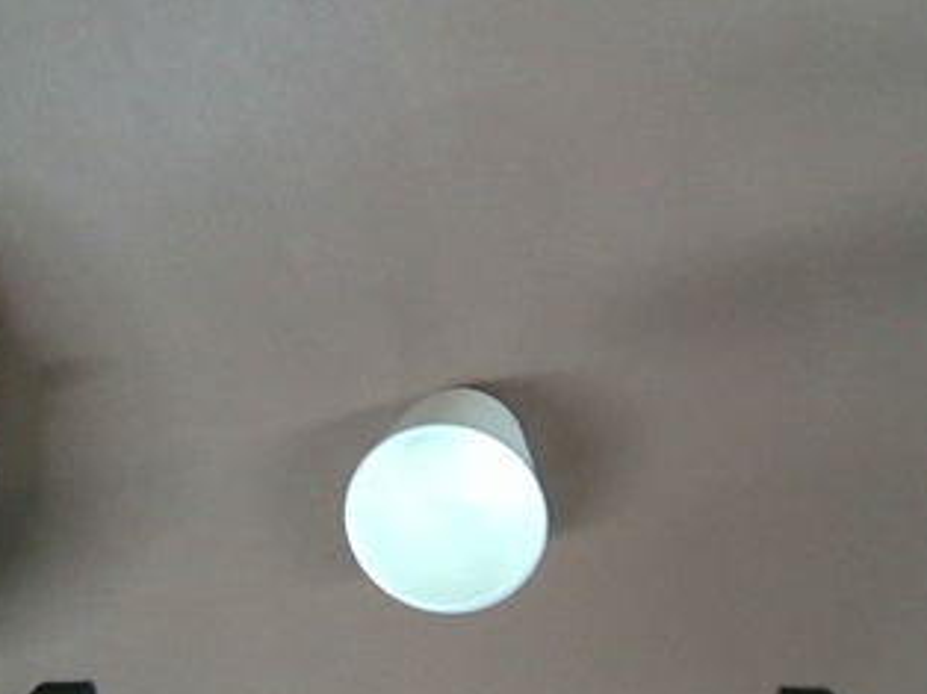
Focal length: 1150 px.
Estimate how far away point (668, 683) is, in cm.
54.6
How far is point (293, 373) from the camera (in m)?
0.516
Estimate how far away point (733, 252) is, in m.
0.496
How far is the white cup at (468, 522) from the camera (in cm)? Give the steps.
True size ≈ 7.7 cm
Opposite edges: (385, 439), (525, 579)
Apparent size = √((525 − 385)² + (579 − 439)²) = 198 px
Depth = focal length × true size ÷ apparent size = 1150 × 7.7 ÷ 198 = 44.7 cm
